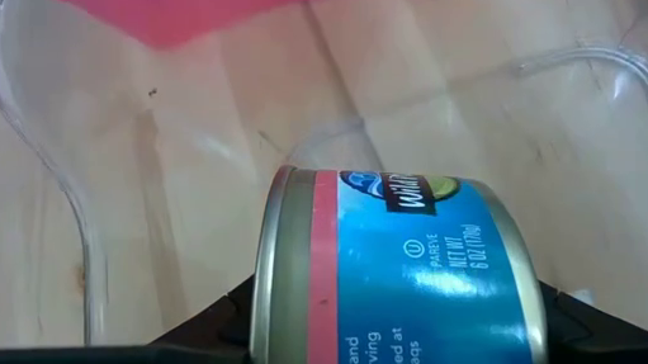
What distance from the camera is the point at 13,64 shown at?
251mm

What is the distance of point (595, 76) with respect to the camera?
0.143 metres

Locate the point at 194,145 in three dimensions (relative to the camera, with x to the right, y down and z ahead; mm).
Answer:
(-59, -17, 193)

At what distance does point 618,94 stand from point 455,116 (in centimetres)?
5.6

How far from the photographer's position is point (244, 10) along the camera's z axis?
19.7cm

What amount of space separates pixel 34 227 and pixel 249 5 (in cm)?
15.1

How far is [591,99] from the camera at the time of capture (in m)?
0.141

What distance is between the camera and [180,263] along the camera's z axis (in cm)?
17.8

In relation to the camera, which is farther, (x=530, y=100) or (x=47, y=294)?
(x=47, y=294)

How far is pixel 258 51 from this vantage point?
196mm

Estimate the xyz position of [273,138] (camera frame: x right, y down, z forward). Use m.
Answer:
(-0.021, -0.019, 0.180)

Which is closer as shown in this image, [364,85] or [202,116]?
[364,85]

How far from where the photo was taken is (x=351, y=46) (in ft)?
0.590

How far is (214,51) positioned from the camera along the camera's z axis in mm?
204

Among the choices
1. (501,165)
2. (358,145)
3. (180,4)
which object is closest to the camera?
(501,165)

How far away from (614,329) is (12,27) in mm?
328

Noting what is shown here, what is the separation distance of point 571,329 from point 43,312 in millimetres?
217

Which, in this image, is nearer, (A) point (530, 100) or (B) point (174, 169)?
(A) point (530, 100)

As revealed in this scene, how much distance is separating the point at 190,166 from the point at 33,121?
10.9cm

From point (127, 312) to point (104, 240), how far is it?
3.7cm

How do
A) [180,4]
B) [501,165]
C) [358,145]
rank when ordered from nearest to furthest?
[501,165] < [358,145] < [180,4]

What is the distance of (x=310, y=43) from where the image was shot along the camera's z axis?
7.39 inches

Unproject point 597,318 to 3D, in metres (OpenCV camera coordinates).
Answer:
(0.044, 0.022, 0.062)
